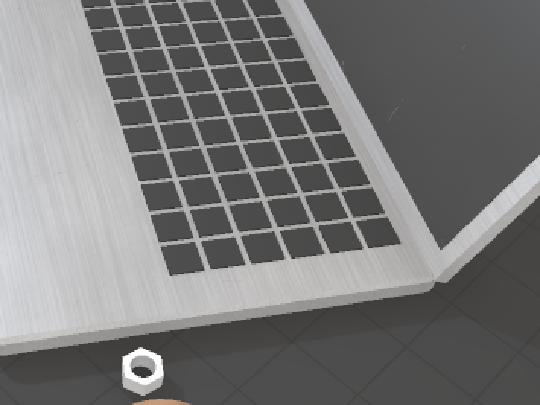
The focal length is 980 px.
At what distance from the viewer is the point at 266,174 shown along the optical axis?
0.478 metres

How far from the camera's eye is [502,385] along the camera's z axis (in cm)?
43.6

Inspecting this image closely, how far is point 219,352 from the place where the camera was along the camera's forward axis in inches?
16.46

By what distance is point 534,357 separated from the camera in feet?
1.477

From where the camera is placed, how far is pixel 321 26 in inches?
21.59

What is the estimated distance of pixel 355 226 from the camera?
46.7 centimetres
